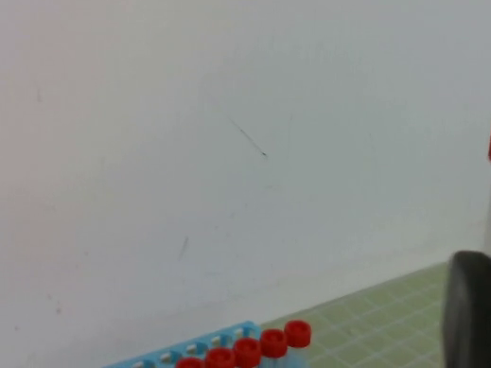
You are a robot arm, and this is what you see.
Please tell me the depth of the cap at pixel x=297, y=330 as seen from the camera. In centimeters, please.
53.8 cm.
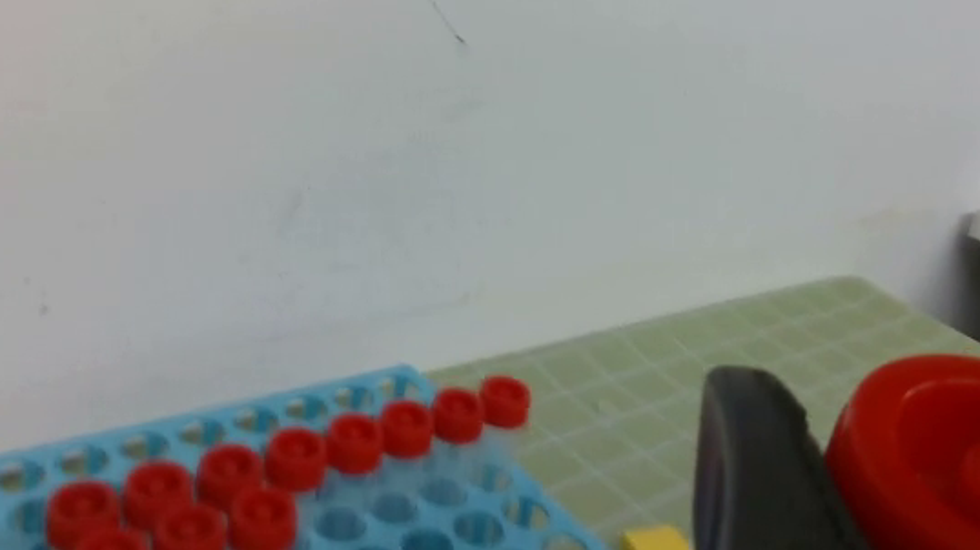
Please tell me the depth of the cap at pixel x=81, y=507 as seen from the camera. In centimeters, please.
44.6 cm.
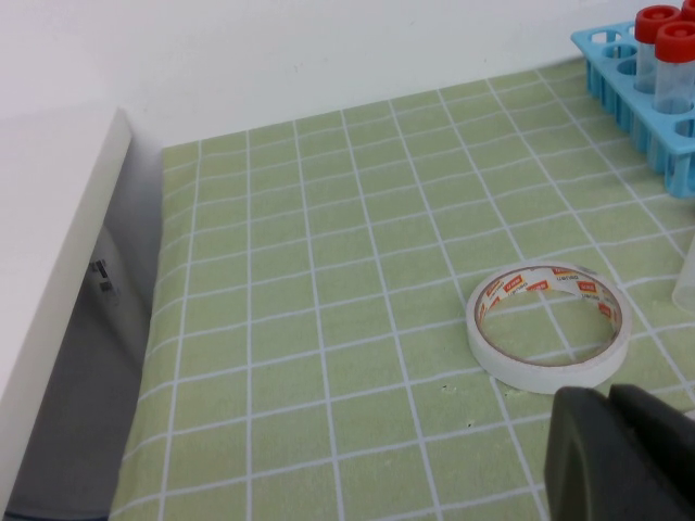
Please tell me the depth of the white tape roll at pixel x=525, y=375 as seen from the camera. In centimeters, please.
37.8 cm.
